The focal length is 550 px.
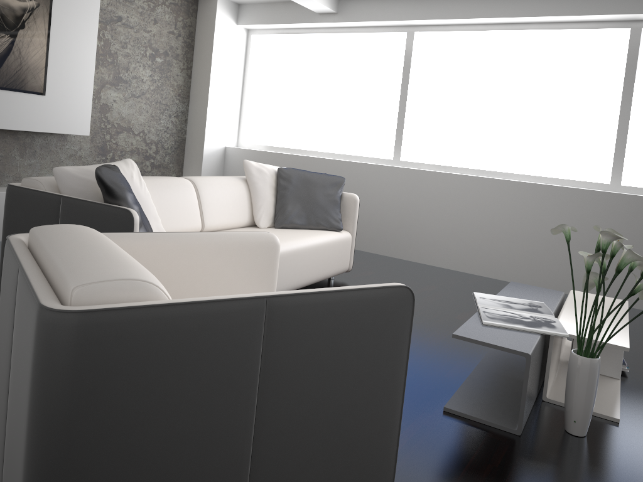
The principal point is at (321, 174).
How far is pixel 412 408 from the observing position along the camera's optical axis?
7.20 ft

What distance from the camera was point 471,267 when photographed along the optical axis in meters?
4.92

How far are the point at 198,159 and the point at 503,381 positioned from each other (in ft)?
14.4

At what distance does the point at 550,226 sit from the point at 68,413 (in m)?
4.29

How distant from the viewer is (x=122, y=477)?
1075 millimetres

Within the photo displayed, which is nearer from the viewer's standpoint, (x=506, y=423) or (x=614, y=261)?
(x=506, y=423)

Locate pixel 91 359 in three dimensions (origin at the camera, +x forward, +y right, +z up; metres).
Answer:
(1.02, -0.42, -0.34)

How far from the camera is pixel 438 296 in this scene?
401 cm

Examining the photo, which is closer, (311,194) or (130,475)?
(130,475)

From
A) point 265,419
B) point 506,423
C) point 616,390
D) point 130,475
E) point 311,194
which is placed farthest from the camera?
point 311,194

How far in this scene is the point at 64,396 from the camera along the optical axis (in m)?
1.00

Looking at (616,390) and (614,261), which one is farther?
(614,261)

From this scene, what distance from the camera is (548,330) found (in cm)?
234

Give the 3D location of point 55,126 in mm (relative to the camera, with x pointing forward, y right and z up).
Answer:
(4576, -2201, 399)

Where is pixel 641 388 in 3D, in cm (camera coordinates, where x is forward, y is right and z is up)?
(266, 154, -103)

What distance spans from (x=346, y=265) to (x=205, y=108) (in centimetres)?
283

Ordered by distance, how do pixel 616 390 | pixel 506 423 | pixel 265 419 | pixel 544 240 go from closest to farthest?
pixel 265 419 < pixel 506 423 < pixel 616 390 < pixel 544 240

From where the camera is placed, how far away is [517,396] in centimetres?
238

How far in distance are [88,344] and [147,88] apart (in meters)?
5.02

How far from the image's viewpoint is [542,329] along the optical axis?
7.66 feet

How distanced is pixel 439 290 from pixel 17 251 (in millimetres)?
3334

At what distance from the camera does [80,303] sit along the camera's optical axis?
1064mm

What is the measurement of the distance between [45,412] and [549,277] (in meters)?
4.33
